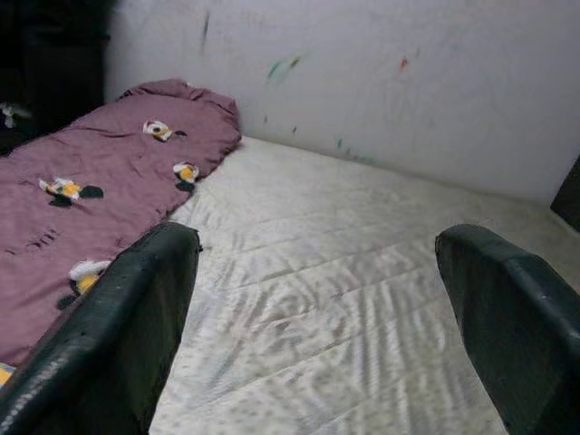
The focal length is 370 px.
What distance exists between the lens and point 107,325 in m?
0.06

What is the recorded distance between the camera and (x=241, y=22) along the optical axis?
1283 millimetres

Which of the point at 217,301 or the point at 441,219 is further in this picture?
the point at 441,219

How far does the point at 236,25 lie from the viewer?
1.29 m

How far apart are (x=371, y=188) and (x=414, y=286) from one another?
19.21 inches

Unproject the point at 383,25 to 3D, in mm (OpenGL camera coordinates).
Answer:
(315, 633, -1231)

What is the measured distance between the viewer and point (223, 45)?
4.335 ft

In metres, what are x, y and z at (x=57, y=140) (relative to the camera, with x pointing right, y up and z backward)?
(-0.639, 0.208, -1.020)

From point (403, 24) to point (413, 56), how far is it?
0.11 metres

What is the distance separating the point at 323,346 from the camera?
596mm

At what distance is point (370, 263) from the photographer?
834mm

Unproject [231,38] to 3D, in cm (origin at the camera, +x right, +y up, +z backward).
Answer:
(-20.5, 62.6, -130.8)

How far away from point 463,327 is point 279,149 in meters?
1.30

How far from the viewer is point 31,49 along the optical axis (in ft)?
3.50

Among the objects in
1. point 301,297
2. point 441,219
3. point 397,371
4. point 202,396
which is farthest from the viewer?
point 441,219

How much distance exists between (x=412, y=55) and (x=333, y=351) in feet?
3.49

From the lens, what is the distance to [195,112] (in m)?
1.28

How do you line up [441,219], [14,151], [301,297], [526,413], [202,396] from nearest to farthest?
[526,413], [202,396], [301,297], [14,151], [441,219]

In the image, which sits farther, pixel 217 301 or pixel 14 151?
pixel 14 151

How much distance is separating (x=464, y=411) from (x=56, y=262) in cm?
68.0

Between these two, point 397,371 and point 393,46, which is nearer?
point 397,371

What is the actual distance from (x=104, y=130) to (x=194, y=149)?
0.27 metres

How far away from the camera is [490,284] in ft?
0.25
